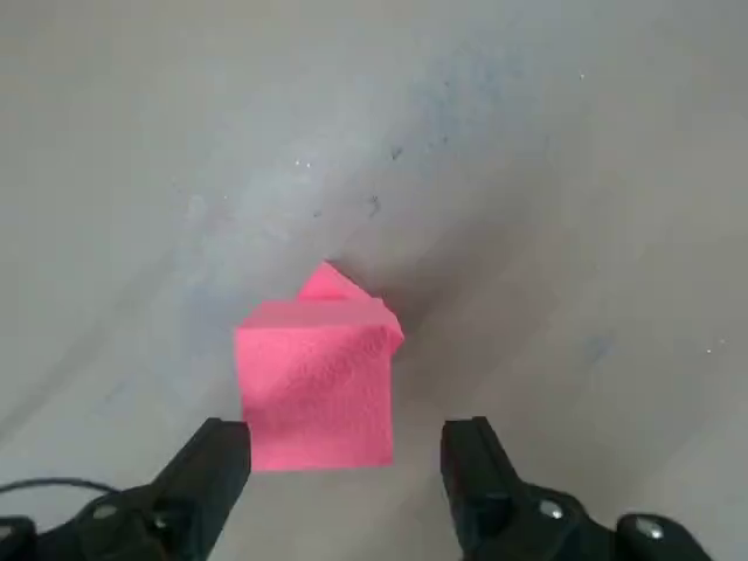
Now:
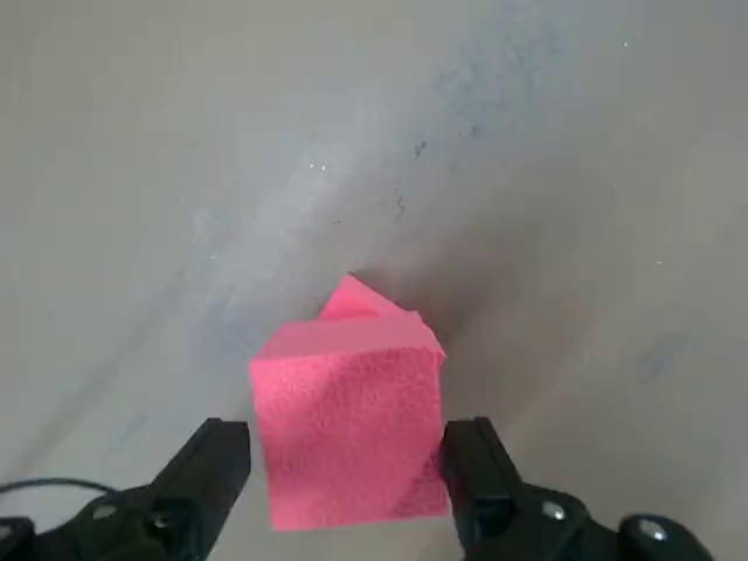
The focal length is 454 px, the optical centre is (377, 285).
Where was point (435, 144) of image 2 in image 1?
[409, 150]
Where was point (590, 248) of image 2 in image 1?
[542, 252]
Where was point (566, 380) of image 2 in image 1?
[513, 367]
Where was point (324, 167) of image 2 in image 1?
[308, 164]
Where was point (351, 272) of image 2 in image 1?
[327, 260]
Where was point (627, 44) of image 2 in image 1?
[583, 73]
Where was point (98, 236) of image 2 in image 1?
[97, 214]
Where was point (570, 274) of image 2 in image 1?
[523, 273]
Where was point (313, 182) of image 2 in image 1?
[298, 178]
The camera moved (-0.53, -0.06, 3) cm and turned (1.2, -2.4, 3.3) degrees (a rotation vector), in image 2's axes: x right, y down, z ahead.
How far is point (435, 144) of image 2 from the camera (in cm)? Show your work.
Match in image 1: (409, 150)
Lens distortion: small
With the camera's turn undone = (409, 150) rotated by (-1.2, 2.4, -3.3) degrees = (420, 158)
Disparity in x = 420 - 435 = -15 px
Pixels from centre = 420 - 377 = 43 px
Depth = (focal length * move right - pixels from centre * move ahead) / disparity = (454 * (-0.53) - 43 * 3) / (-15) = (-240.62 - 129) / (-15) = -369.62 / (-15) = 24.6 cm
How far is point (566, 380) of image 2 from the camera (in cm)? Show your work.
Match in image 1: (513, 367)
Lens distortion: small
With the camera's turn undone = (513, 367) rotated by (-1.2, 2.4, -3.3) degrees = (539, 369)
Disparity in x = 539 - 566 = -27 px
Pixels from centre = 539 - 377 = 162 px
Depth = (focal length * move right - pixels from centre * move ahead) / disparity = (454 * (-0.53) - 162 * 3) / (-27) = (-240.62 - 486) / (-27) = -726.62 / (-27) = 26.9 cm
